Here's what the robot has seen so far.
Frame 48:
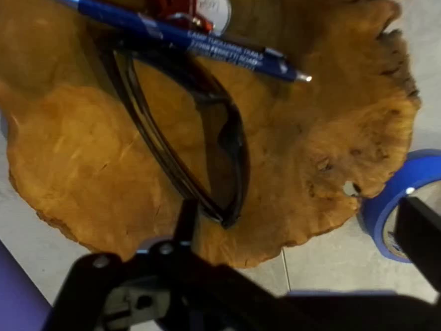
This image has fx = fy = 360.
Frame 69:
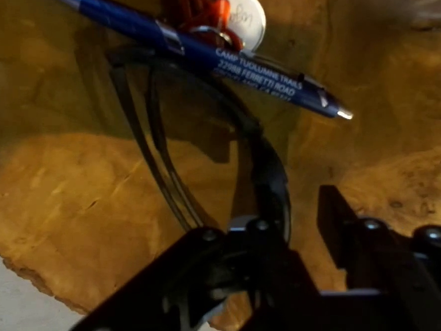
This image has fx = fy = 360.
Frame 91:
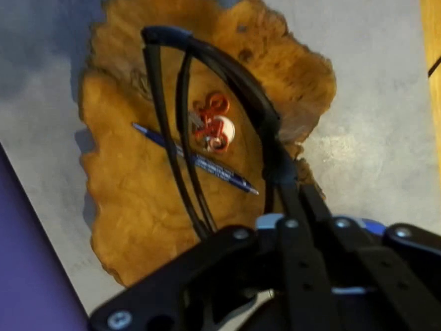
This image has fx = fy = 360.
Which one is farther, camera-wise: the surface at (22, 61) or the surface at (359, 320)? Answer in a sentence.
The surface at (22, 61), it's more distant.
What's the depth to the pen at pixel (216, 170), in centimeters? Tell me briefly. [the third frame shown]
Depth: 38 centimetres.
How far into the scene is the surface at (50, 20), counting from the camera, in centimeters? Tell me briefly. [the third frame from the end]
About 20 centimetres.
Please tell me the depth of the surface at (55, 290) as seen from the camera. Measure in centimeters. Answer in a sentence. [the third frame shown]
It's 44 centimetres away.
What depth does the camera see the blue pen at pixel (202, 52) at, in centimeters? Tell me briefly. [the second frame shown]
About 15 centimetres.
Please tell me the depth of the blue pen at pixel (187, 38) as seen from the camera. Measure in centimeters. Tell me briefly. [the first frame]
Somewhere near 20 centimetres.
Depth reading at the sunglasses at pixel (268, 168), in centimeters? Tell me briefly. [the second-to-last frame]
Maybe 17 centimetres.
